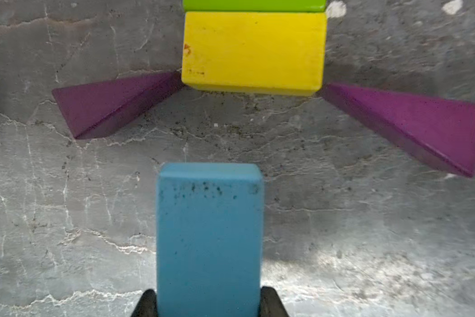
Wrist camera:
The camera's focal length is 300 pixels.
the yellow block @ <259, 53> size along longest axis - 5.9 centimetres
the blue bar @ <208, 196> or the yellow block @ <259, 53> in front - the blue bar
